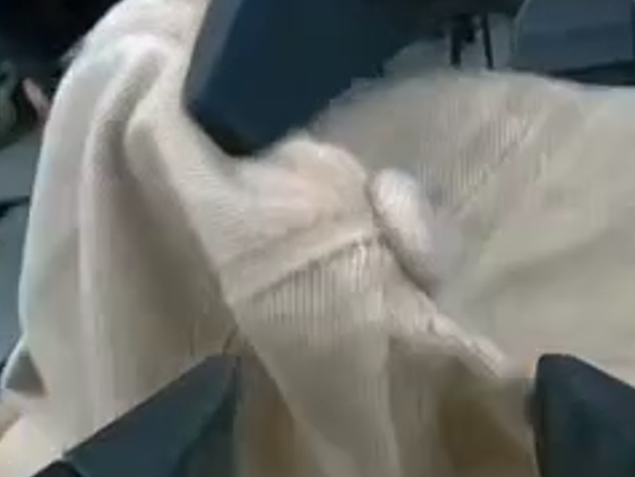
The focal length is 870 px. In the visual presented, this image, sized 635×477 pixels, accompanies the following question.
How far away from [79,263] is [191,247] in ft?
0.06

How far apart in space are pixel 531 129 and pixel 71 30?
5.09 inches

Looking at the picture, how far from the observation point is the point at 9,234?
10.369 ft

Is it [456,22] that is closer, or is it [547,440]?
[547,440]

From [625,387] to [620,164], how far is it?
0.182ft

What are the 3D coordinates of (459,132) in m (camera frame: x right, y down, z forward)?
(0.023, -0.017, 0.138)

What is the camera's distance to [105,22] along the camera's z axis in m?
0.13

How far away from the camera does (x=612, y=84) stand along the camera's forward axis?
17.75 inches

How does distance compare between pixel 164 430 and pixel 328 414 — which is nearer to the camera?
pixel 164 430

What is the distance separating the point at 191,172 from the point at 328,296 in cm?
2.5

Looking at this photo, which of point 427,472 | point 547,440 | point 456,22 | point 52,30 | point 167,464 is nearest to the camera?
point 167,464

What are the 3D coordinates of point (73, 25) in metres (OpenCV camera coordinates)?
(-0.061, -0.054, 0.218)

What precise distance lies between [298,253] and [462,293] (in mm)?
28

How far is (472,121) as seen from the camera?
139 mm

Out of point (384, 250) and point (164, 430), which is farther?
point (384, 250)

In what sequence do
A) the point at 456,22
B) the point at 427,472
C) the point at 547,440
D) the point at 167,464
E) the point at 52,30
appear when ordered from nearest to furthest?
1. the point at 167,464
2. the point at 547,440
3. the point at 427,472
4. the point at 456,22
5. the point at 52,30

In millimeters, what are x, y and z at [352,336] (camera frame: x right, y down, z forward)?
(5, 13, 116)

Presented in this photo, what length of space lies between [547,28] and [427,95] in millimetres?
348

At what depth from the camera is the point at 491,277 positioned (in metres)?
0.13

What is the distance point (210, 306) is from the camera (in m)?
0.12

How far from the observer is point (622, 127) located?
141 millimetres

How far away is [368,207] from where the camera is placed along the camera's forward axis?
0.400ft

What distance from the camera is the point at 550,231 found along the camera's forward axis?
136mm
